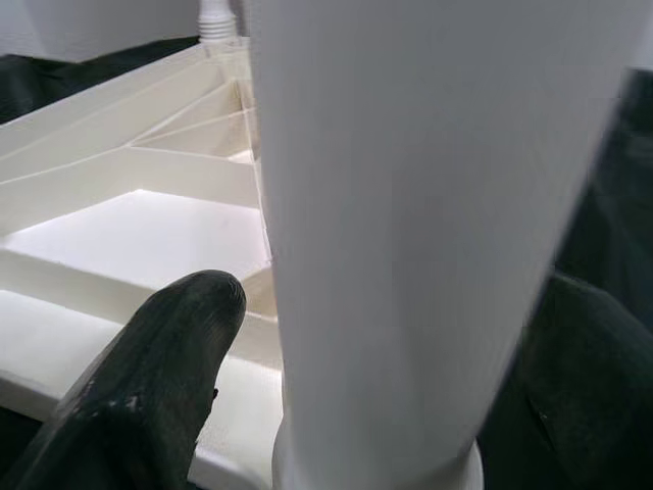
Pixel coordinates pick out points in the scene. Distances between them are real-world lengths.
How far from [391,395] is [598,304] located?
41 millimetres

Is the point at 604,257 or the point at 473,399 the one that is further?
the point at 604,257

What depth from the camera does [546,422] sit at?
0.261 ft

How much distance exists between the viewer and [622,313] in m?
0.070

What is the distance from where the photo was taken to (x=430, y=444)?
67 millimetres

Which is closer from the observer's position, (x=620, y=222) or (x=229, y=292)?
(x=229, y=292)

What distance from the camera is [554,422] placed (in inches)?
3.03

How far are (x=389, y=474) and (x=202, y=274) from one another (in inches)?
2.06

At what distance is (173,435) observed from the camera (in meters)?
0.064

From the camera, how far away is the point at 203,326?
7.5cm

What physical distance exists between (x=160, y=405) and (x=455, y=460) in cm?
5.2

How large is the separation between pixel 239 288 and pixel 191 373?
0.092ft

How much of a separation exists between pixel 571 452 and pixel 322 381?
1.78 inches

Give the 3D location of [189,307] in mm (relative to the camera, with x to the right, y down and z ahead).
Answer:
(-25, 12, 74)

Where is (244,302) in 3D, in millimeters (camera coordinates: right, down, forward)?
(-19, 15, 96)

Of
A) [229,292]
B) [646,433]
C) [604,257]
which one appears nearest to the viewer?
[646,433]

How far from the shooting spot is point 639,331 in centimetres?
6.6

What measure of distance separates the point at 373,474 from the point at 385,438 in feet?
0.034

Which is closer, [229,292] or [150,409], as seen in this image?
[150,409]

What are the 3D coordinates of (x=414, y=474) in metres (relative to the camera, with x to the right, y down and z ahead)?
(0.015, 0.041, 0.071)

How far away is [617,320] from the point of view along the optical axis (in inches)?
2.68

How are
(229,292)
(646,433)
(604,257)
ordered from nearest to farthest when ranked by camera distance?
(646,433) → (229,292) → (604,257)

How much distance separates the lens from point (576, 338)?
0.070 metres
